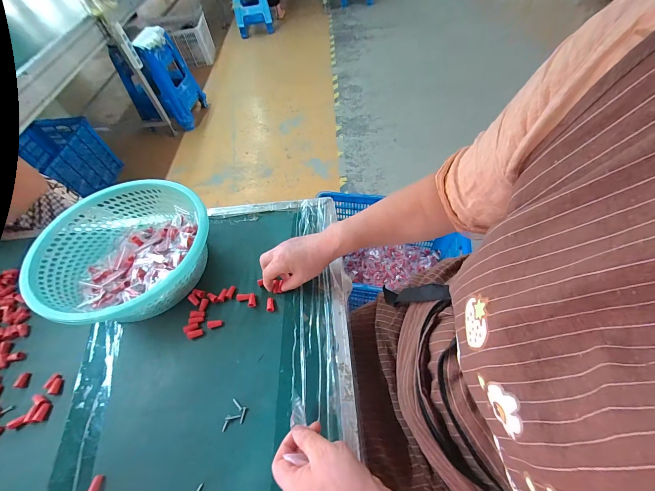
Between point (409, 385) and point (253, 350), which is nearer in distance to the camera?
point (409, 385)

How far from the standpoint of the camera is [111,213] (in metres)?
0.54

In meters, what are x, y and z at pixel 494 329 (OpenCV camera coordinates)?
(0.117, 0.059, 0.197)

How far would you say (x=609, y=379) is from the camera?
0.14m

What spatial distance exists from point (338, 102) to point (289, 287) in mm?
2129

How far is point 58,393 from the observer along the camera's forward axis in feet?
1.44

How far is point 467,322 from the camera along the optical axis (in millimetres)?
234

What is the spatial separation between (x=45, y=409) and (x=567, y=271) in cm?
66.7

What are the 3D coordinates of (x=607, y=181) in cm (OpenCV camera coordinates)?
(15.9, -3.6, 15.9)

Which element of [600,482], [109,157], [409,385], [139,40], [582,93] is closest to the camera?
[600,482]

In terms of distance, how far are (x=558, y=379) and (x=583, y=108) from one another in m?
0.17

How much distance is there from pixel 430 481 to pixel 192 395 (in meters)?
0.35

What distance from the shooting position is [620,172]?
0.15m

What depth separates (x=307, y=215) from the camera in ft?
1.90

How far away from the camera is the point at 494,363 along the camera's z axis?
0.20 m

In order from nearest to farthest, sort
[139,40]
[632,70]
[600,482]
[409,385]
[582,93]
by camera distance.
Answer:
[600,482]
[632,70]
[582,93]
[409,385]
[139,40]

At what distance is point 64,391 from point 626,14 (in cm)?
74.0

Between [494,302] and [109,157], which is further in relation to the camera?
[109,157]

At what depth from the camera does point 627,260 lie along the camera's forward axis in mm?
142

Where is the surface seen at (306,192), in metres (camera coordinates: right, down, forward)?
(-0.135, -0.337, 1.795)

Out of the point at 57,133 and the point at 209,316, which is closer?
the point at 209,316

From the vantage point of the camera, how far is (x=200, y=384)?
426 mm

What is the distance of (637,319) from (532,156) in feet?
0.40
